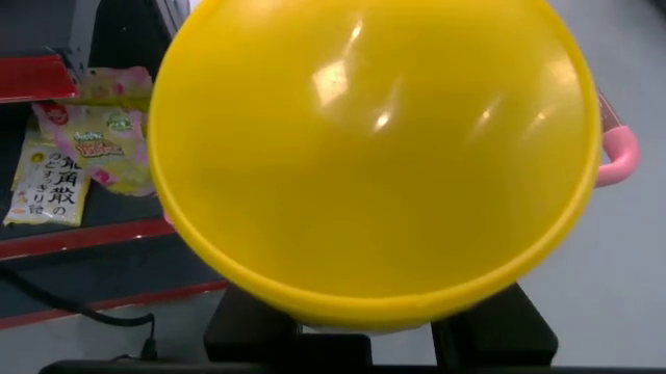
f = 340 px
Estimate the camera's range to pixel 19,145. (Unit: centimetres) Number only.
72.6

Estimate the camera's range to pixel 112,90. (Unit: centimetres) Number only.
61.6

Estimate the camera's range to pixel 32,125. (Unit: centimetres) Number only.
73.2

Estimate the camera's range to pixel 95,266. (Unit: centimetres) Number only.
101.0

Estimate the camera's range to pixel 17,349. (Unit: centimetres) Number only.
97.2

